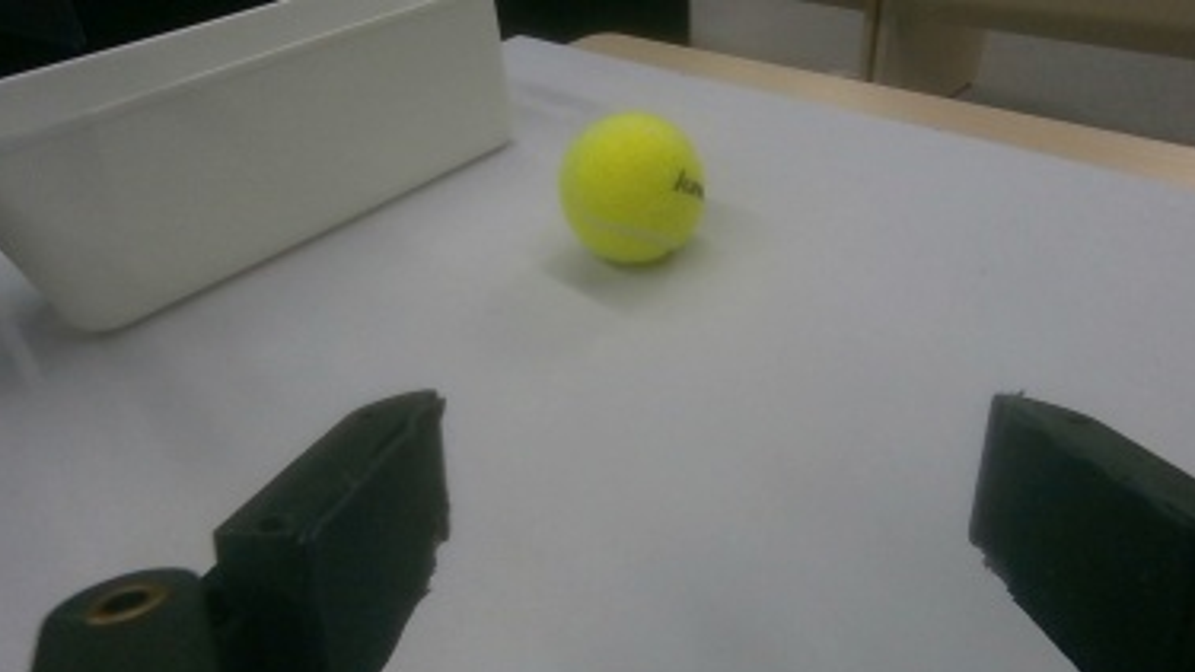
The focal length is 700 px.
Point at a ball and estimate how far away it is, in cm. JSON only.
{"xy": [632, 186], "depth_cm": 29.1}
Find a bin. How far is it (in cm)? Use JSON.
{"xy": [243, 151], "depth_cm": 33.3}
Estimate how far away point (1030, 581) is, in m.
0.09
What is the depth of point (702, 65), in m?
0.59
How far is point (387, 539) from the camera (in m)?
0.07
